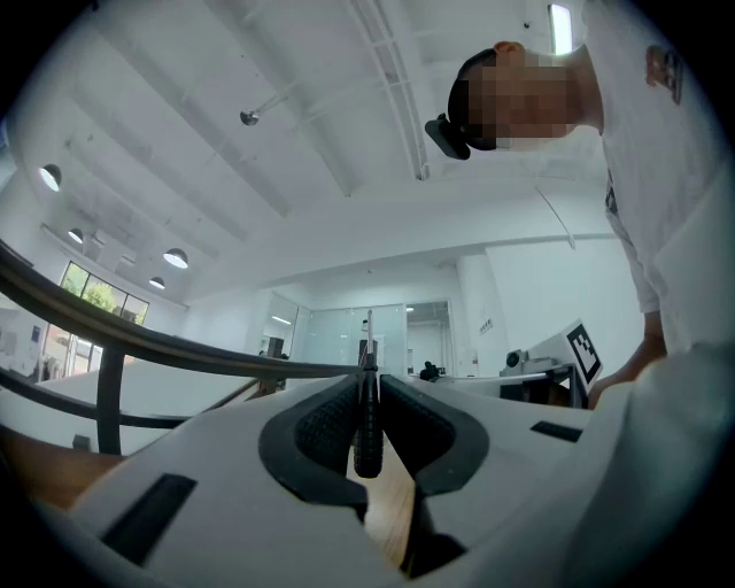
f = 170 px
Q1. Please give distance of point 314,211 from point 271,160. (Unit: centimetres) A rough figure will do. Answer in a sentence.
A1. The actual distance between point 314,211 and point 271,160 is close to 122 centimeters.

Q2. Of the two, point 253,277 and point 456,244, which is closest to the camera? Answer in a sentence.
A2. Comparing point 253,277 and point 456,244, the smaller distance from the camera belongs to point 456,244.

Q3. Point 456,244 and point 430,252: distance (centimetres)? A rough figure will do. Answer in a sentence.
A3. Taking depth into account, point 456,244 and point 430,252 are 32 centimeters apart.

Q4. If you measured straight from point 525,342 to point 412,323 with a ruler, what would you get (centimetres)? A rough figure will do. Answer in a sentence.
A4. A string stretched from point 525,342 to point 412,323 would measure 360 centimeters.

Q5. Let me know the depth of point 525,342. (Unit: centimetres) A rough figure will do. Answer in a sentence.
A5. The distance from the camera to point 525,342 is 128 centimeters.

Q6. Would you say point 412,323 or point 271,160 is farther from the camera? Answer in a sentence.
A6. Comparing point 412,323 with point 271,160, the object at greater depth is point 412,323.

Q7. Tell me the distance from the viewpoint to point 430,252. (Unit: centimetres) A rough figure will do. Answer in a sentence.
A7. Measured from the camera, point 430,252 is 196 centimeters away.

